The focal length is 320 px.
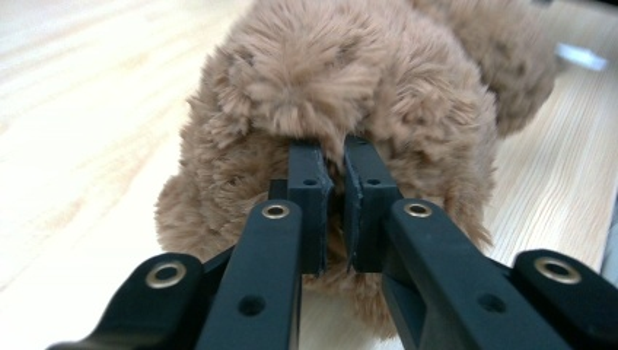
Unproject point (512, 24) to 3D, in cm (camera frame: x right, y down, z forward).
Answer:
(9.7, -7.3, 15.0)

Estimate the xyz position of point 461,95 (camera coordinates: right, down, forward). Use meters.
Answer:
(0.054, -0.028, 0.111)

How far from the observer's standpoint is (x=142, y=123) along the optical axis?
232mm

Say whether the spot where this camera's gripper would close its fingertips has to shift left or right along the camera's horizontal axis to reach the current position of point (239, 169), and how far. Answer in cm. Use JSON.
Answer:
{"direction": "left", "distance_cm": 2.9}

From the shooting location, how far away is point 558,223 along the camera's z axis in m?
0.193

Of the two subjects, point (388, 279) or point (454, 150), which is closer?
point (388, 279)

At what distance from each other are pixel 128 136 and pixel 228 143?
15.5 centimetres

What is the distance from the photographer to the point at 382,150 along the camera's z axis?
105mm

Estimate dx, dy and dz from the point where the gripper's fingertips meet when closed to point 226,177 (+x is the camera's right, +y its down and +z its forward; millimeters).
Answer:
(-34, 5, 4)

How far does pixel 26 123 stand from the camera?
0.227m

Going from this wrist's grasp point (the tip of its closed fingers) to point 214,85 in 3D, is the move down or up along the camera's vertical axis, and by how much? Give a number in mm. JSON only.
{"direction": "up", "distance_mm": 25}

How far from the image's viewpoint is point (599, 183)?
8.43 inches

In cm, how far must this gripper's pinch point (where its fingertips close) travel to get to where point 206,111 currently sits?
4.4

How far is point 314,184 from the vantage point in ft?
0.273

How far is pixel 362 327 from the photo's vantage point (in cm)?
15.3

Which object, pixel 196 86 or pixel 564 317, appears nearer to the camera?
pixel 564 317

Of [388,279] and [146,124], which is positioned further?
[146,124]

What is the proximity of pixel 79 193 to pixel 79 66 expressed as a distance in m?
0.144

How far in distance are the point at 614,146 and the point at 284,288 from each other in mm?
299

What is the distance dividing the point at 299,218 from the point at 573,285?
0.053 meters

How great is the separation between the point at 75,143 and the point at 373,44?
0.710 ft

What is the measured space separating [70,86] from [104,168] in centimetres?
10.2

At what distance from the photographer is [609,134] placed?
0.244m

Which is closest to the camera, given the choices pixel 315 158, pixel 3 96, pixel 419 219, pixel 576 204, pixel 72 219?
pixel 419 219

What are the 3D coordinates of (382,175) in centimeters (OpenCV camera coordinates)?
(2.0, 0.0, 8.5)

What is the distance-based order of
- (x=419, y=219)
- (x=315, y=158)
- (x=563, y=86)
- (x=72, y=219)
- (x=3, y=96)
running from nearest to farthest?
1. (x=419, y=219)
2. (x=315, y=158)
3. (x=72, y=219)
4. (x=3, y=96)
5. (x=563, y=86)

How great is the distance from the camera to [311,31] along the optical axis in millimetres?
102
